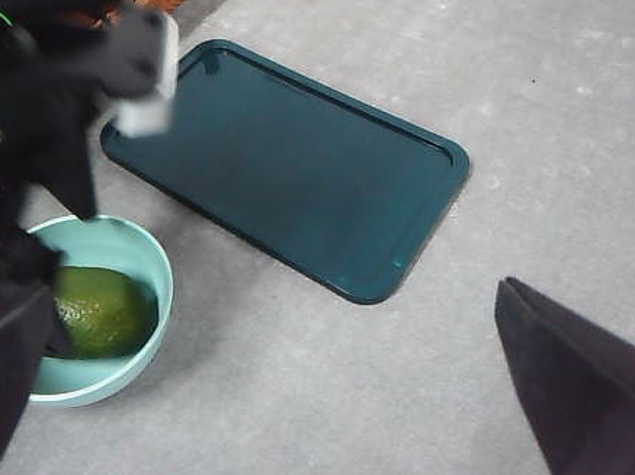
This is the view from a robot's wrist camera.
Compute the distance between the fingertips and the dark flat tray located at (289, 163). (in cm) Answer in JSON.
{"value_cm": 39.4}

